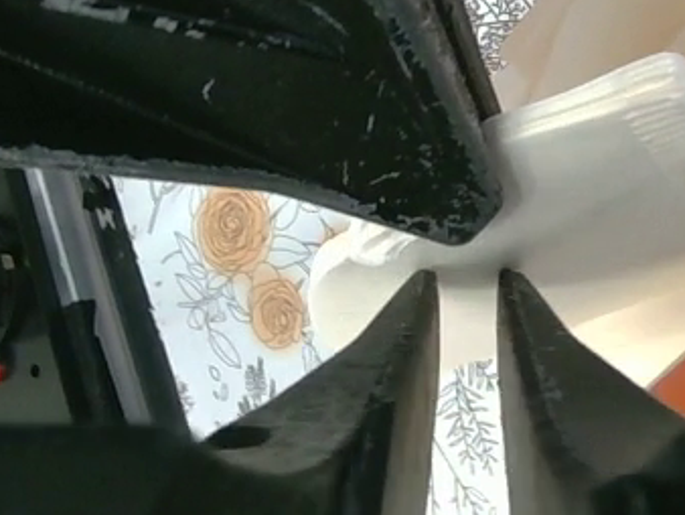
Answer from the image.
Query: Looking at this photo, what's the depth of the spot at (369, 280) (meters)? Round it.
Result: It's about 0.15 meters away.
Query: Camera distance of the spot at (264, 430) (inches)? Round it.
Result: Maybe 3 inches.
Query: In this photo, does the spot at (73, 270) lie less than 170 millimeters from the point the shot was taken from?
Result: no
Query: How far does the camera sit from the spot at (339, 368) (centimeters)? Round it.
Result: 10 centimeters, roughly.
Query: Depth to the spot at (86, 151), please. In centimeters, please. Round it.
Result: Approximately 9 centimeters.
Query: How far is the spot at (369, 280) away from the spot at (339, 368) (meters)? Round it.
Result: That's roughly 0.05 meters.
